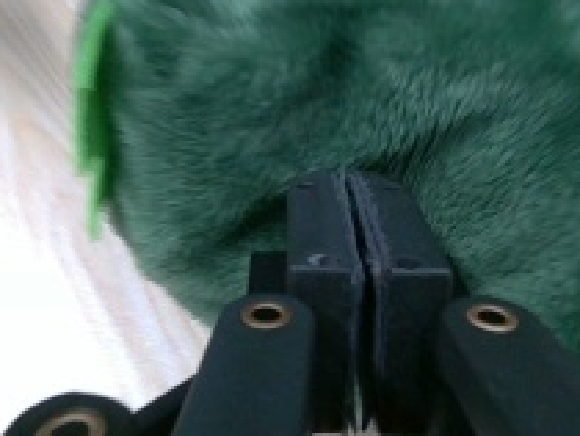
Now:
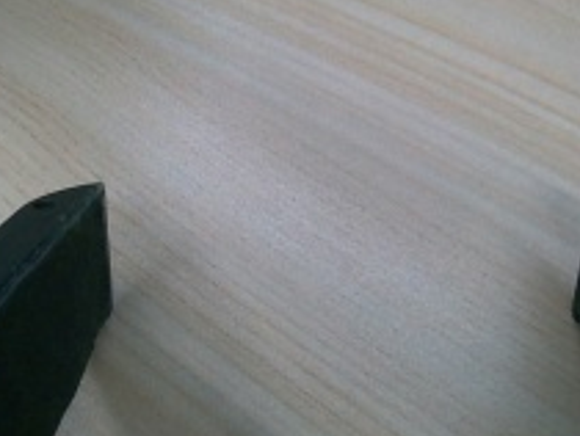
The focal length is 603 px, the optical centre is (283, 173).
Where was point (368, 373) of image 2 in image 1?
out of view
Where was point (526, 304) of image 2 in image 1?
out of view
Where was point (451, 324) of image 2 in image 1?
out of view
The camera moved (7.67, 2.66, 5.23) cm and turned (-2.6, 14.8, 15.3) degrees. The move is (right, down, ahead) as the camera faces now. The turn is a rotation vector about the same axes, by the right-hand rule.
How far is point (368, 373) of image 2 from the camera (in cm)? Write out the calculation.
Same point in image 1: out of view, so can't triangulate
Depth ~ 9.9 cm
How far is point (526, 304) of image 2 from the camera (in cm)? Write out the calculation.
Same point in image 1: out of view, so can't triangulate
Depth ~ 10.4 cm
